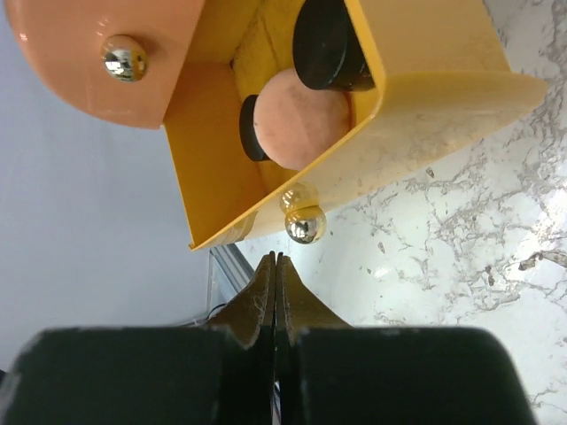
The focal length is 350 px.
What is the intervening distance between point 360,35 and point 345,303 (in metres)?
0.344

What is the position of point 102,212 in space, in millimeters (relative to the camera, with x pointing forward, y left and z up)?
(604, 314, 1)

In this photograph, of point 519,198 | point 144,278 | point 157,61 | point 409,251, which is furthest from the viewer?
point 144,278

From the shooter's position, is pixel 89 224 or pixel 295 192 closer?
pixel 295 192

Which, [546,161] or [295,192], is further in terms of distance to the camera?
[546,161]

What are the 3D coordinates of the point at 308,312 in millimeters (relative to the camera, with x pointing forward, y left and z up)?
(85, -7, -25)

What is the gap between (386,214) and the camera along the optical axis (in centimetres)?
31.9

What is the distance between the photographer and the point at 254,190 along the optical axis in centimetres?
30.1

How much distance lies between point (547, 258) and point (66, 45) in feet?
0.968

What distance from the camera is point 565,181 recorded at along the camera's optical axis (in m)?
0.198

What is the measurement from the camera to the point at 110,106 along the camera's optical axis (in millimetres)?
231

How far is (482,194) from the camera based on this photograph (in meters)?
0.240

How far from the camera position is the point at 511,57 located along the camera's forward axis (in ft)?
0.690

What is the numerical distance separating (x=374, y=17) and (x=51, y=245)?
656 mm

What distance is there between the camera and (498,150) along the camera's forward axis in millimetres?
226

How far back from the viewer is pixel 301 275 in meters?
0.466

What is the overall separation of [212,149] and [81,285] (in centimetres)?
52.0

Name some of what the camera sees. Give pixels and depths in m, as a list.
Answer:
- peach puff [301,119]: 0.197 m
